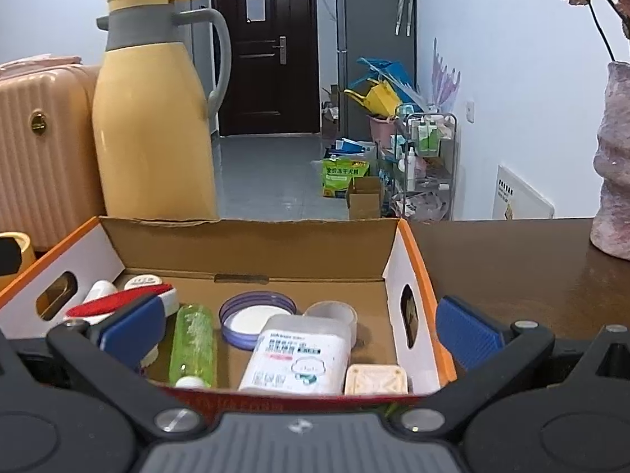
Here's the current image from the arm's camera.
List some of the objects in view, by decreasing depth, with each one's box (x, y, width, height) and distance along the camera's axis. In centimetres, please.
1. open cardboard box: [346, 176, 37, 44], 209.6 cm
2. purple round lid: [219, 291, 78, 59], 31.7 cm
3. green bottle: [169, 304, 47, 85], 26.9 cm
4. white wet wipes pack: [239, 328, 111, 68], 24.9 cm

